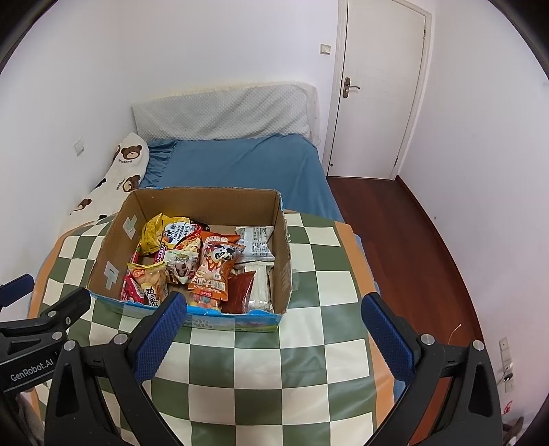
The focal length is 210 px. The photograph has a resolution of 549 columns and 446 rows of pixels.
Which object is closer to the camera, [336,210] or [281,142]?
[336,210]

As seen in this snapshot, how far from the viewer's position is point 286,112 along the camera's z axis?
1.456 metres

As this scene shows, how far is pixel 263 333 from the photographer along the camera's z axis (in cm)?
33.4

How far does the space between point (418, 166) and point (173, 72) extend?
7.547 ft

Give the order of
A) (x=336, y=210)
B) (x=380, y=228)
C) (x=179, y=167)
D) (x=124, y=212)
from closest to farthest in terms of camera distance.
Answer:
1. (x=124, y=212)
2. (x=336, y=210)
3. (x=179, y=167)
4. (x=380, y=228)

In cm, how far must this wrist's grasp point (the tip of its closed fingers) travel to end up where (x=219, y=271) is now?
24.1

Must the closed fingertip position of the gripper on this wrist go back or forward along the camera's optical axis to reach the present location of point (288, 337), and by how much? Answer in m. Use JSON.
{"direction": "forward", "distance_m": 0.202}

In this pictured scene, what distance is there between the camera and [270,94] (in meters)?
1.353

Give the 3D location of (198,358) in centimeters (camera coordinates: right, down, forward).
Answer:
(-12.8, 21.4, 29.9)

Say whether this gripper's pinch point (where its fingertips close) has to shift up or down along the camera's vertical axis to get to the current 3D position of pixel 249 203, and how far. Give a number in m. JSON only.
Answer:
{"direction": "up", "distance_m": 0.098}

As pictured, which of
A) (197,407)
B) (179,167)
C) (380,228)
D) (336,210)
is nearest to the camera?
(197,407)

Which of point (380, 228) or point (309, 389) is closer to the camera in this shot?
point (309, 389)

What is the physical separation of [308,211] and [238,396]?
0.843 meters

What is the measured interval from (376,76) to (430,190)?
1105 mm

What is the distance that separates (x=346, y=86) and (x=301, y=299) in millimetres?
1699

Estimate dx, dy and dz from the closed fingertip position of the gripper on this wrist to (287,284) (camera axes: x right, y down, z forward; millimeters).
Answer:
(20, 39, 176)

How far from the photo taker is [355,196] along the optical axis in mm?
1810

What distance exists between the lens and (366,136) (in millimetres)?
1677

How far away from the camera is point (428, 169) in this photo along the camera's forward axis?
148.6cm

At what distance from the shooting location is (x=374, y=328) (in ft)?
0.299

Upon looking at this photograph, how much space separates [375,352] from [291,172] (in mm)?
1069

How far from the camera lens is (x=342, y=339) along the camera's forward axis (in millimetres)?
326

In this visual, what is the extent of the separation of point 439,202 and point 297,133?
136.2 centimetres

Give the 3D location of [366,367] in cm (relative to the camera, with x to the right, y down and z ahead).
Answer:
(16.3, 23.3, 28.8)

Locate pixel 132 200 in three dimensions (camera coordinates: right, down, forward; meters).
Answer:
(-0.311, -0.071, 0.389)

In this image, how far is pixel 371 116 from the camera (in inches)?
59.95

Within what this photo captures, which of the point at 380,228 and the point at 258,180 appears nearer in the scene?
the point at 258,180
